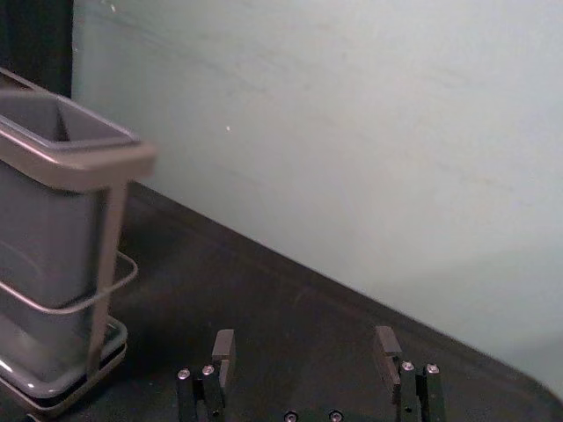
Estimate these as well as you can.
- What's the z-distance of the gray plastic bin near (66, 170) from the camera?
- Close to 137 mm.
